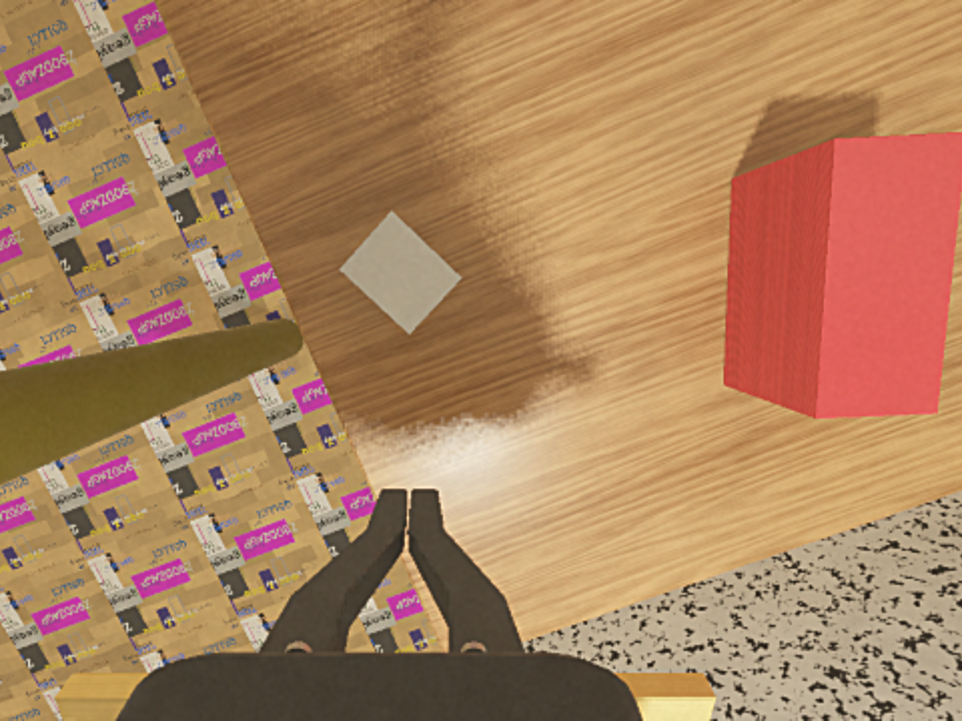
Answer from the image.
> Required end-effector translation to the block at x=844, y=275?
The fingertips need to go 14.8 cm to the right, 7.3 cm up and 2.4 cm forward.
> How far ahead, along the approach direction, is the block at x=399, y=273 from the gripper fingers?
The block at x=399, y=273: 6.4 cm.
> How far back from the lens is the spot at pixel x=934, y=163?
15.9 cm.
